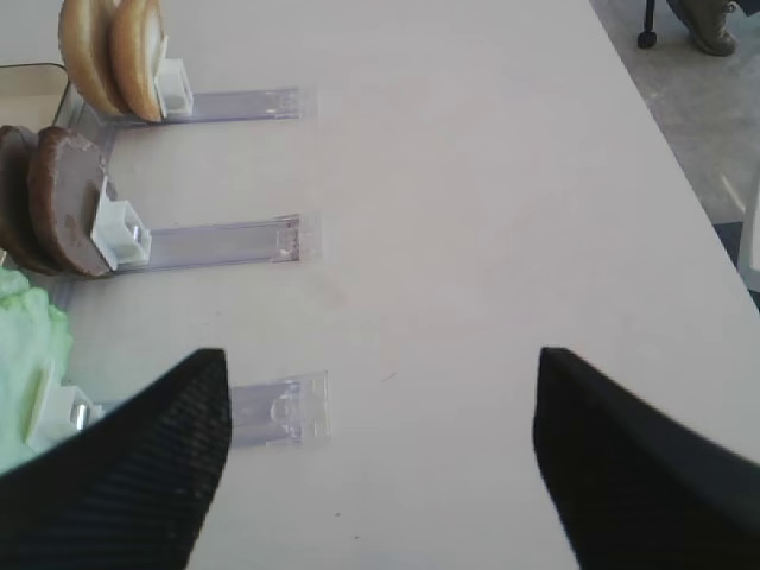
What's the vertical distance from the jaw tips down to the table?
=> The tool tip's height over the table is 8.0 inches.
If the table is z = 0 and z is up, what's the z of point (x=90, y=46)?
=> Point (x=90, y=46) is 3.2 inches above the table.
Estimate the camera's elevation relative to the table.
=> The camera is 12.5 inches above the table.
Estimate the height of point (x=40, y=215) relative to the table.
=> Point (x=40, y=215) is 3.2 inches above the table.
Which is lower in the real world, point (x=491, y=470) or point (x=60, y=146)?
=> The one that's lower is point (x=491, y=470).
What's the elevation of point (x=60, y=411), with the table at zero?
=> Measured up from the table, point (x=60, y=411) is at 1.6 inches.
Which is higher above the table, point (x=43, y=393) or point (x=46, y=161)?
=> The one that's higher is point (x=46, y=161).
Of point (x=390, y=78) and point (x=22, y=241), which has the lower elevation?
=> The one that's lower is point (x=390, y=78).
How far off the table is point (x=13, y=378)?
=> Relative to the table, the height of point (x=13, y=378) is 2.8 inches.
